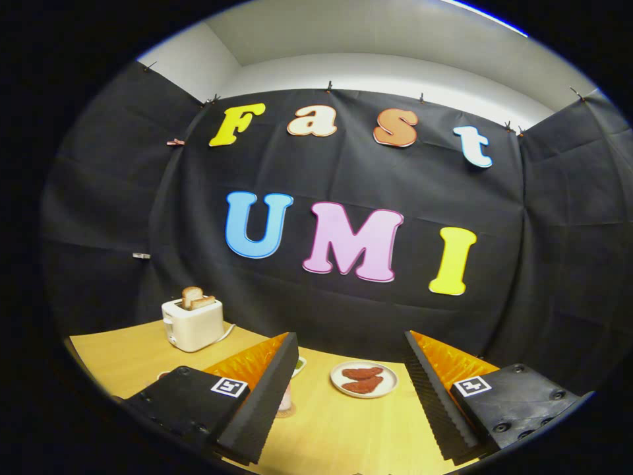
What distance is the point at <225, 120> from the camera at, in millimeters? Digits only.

1013

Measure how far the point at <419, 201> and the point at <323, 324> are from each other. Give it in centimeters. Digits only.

65.6

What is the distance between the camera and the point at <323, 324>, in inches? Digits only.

30.4

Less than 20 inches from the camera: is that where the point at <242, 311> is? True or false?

false

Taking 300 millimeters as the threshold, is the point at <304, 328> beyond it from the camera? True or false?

true

